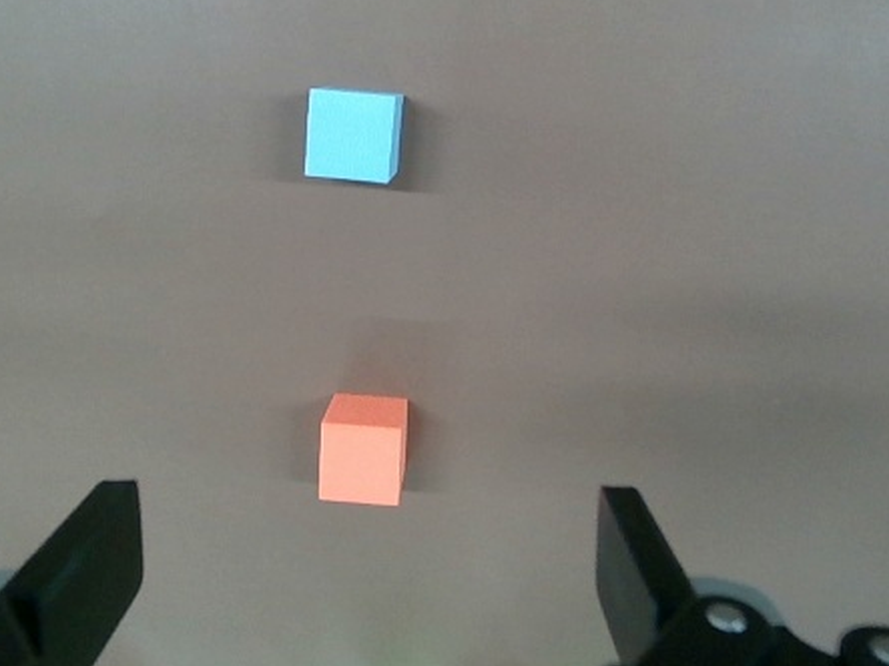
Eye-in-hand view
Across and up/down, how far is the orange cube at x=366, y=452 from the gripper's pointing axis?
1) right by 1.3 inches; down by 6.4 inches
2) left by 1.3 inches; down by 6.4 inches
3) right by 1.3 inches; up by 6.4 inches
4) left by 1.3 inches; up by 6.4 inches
2
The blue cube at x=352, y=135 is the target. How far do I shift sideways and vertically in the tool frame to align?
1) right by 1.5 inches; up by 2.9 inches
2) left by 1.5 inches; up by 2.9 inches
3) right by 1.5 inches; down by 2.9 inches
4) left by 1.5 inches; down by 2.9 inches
2
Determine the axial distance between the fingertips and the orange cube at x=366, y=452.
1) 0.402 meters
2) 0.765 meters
1
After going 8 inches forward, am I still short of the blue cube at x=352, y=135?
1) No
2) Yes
2
